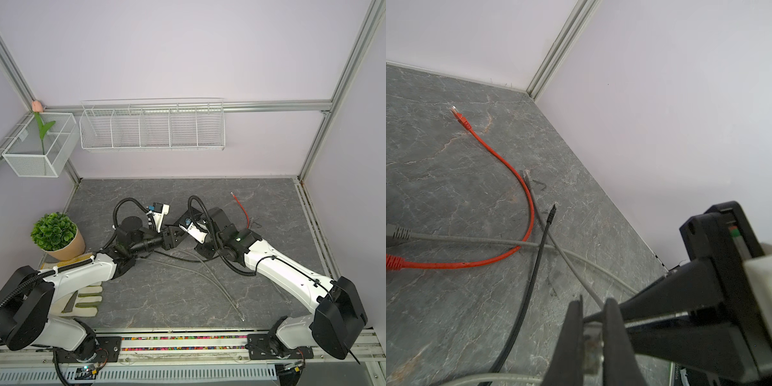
### The grey plug at 591,341 is how far from the camera, in centimetres? Roughly is fine.
In this image, the depth of the grey plug at 591,341 is roughly 8 cm.

